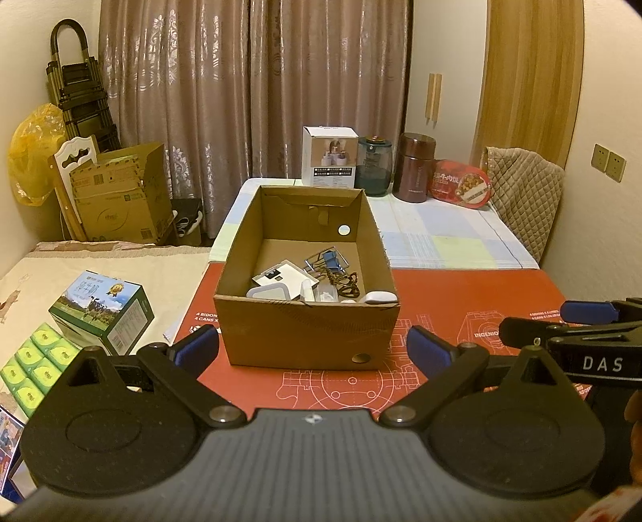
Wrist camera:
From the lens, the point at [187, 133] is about 162 cm away.
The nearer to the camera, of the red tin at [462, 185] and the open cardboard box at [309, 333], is the open cardboard box.
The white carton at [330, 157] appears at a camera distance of 79 cm.
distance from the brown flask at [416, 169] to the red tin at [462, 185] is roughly 17 cm
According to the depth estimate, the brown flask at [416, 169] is 81 cm from the camera.
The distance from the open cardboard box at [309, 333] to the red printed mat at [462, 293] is 35 cm.
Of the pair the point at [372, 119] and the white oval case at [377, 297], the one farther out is the point at [372, 119].
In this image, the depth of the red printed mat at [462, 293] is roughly 54 cm.
